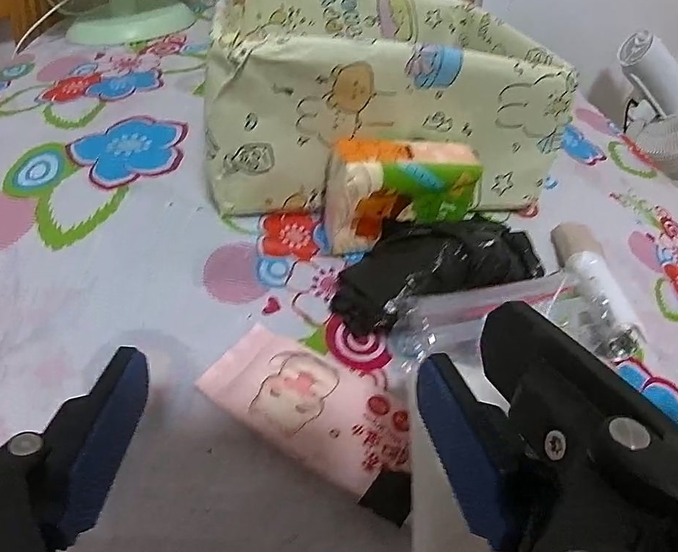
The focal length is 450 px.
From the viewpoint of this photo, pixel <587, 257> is 22.8 centimeters away.
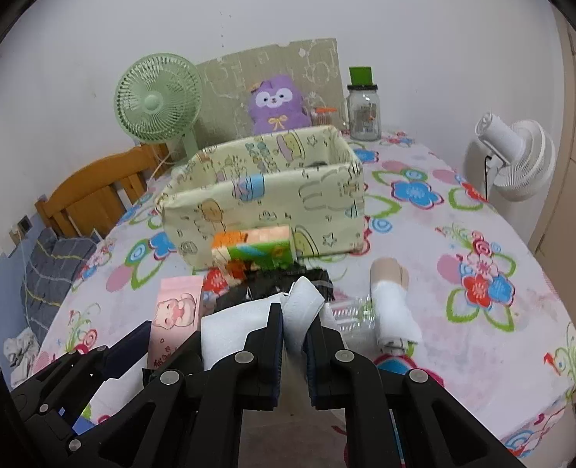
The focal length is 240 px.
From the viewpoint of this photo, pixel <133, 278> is 27.7 centimeters away.
